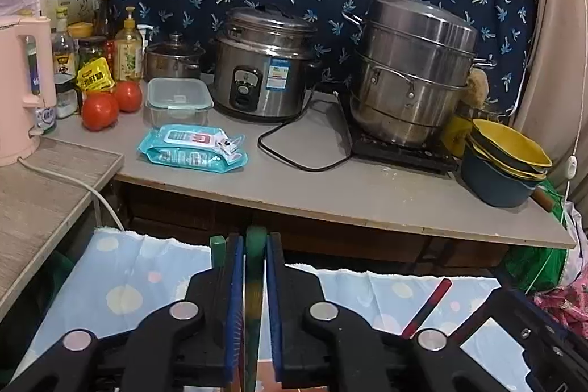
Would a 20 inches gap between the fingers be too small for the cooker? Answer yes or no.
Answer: no
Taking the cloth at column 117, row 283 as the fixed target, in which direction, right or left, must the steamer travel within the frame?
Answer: left
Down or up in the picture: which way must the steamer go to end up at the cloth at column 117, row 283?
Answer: down
